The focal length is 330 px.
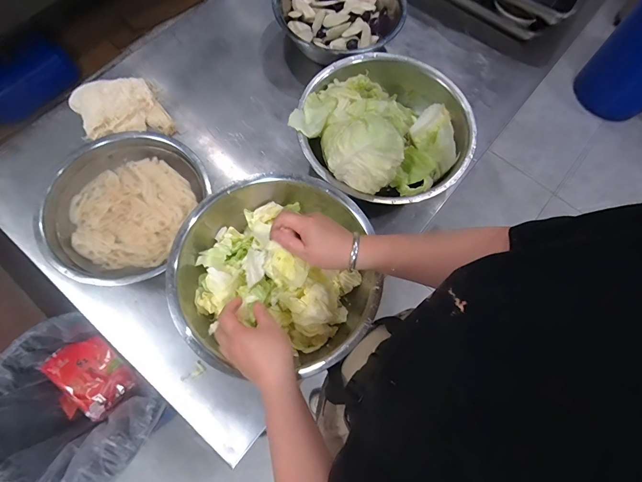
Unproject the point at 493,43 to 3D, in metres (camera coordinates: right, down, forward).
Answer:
(0.510, -0.582, 0.972)

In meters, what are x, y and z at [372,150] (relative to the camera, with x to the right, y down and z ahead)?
(0.085, -0.149, 0.541)

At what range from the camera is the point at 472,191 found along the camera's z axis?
5.472ft

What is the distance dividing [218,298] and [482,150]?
66.1cm

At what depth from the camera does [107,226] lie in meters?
0.625

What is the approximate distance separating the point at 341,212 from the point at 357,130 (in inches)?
5.66

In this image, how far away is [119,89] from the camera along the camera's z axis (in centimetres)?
72.4

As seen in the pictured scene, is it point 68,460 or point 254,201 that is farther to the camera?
point 68,460

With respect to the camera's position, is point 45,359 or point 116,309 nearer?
point 116,309

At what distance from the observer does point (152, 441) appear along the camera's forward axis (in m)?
1.216

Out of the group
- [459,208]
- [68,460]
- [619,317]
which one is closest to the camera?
[619,317]

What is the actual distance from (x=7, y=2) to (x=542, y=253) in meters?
2.295

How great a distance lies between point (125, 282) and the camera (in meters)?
0.558

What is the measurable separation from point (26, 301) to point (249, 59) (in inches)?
56.97

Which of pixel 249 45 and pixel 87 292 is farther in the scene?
pixel 249 45

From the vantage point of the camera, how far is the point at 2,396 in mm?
881

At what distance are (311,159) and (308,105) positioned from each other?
0.122 meters

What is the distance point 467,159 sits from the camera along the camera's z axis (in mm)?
594

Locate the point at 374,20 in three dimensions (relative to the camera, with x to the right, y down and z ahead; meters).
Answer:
(0.135, -0.552, 0.827)

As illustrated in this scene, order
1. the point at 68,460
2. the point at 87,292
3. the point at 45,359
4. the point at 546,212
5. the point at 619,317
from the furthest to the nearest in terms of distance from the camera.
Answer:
the point at 546,212, the point at 45,359, the point at 68,460, the point at 87,292, the point at 619,317

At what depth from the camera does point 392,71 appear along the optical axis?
2.386 feet

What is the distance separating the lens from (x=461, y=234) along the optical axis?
16.21 inches

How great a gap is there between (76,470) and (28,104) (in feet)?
5.866
